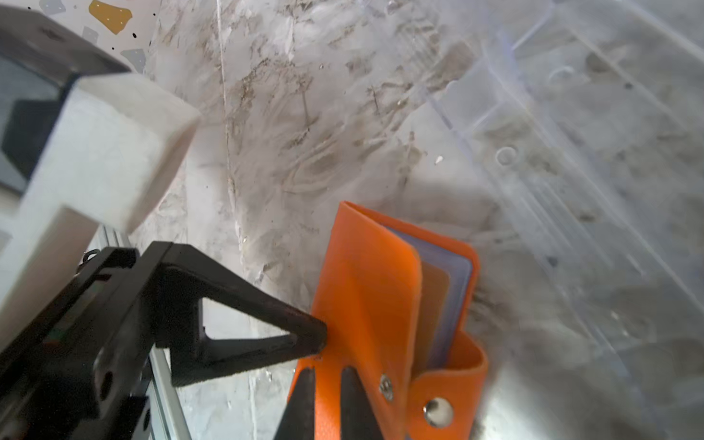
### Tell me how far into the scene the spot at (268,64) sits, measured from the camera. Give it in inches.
9.3 inches

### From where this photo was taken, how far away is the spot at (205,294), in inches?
5.4 inches

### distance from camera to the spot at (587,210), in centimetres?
11.0 centimetres

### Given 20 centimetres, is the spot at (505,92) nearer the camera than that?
Yes

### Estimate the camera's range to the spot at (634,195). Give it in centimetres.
10.3 centimetres

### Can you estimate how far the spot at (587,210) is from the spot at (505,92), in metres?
0.050 metres

